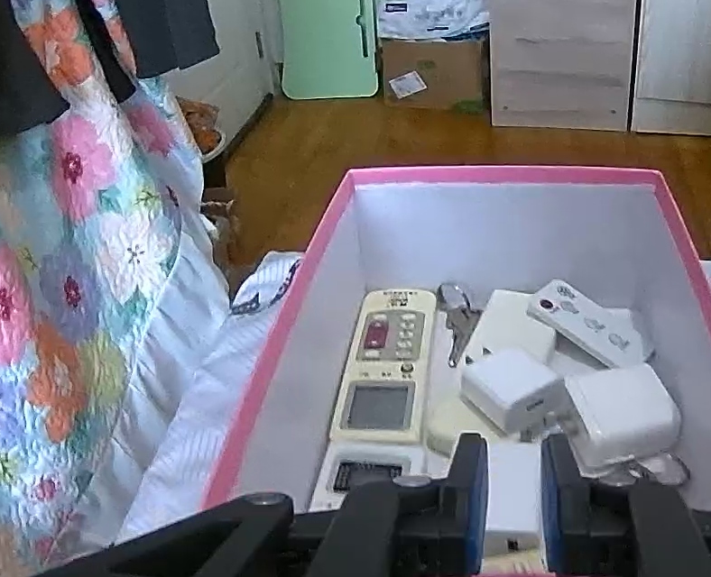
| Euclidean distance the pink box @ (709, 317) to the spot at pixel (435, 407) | 17.0 cm. |
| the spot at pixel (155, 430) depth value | 114.8 cm. |
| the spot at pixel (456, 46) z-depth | 213.3 cm. |
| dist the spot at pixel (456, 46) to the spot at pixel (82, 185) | 147.1 cm. |
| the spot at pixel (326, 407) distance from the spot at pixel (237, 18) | 217.0 cm. |
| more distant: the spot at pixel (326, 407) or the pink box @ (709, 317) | The spot at pixel (326, 407). |
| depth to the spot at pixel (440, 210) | 43.6 cm. |
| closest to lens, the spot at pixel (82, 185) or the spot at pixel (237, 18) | The spot at pixel (82, 185). |
